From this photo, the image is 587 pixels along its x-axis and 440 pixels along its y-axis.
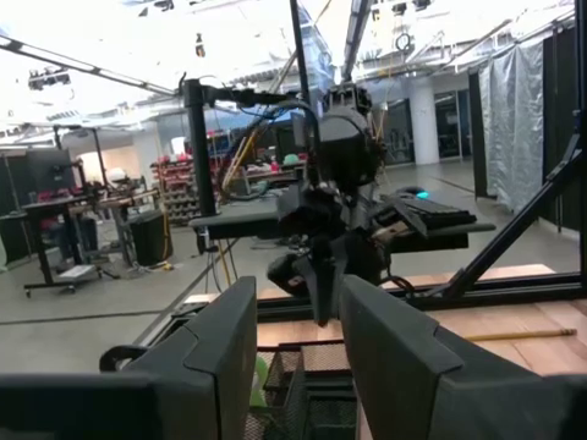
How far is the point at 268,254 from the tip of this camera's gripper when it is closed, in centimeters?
385.2

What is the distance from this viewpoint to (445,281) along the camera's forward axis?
0.79 metres

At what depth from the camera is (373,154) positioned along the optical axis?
0.46 metres

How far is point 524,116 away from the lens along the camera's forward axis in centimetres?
384.0

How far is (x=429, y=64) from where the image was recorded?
4.81 meters

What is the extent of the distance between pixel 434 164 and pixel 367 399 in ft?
17.29

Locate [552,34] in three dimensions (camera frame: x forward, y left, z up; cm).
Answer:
(348.5, -215.8, 155.4)

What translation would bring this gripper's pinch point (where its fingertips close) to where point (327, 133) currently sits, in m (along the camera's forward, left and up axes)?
(0.324, -0.034, 0.113)

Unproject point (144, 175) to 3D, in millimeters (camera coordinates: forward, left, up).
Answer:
(5064, 1956, 587)

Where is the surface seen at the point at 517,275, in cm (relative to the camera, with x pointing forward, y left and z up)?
(76.2, -41.3, -10.3)

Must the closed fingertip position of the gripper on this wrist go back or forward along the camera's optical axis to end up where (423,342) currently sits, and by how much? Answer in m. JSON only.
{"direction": "back", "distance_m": 0.041}

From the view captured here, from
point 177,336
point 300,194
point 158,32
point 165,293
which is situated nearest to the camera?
point 177,336

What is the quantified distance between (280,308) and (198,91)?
690 millimetres

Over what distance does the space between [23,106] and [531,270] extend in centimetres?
581.0

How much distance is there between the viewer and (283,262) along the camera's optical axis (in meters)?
0.46

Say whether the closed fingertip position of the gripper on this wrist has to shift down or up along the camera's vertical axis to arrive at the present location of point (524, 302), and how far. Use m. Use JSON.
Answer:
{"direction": "down", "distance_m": 0.117}

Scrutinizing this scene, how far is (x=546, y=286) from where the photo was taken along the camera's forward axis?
27.80 inches

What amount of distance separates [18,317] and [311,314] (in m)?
3.69

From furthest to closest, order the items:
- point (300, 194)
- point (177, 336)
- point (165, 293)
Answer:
point (165, 293) → point (300, 194) → point (177, 336)

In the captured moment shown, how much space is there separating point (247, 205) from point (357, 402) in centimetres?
83.6

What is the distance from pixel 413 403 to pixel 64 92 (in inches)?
230.24

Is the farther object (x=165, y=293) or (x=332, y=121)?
(x=165, y=293)

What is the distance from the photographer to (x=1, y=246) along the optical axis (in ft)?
15.88

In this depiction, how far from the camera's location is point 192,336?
0.225 ft

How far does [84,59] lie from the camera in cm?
412.6

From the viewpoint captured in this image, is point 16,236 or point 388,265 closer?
point 388,265

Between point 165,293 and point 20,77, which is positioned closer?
point 165,293
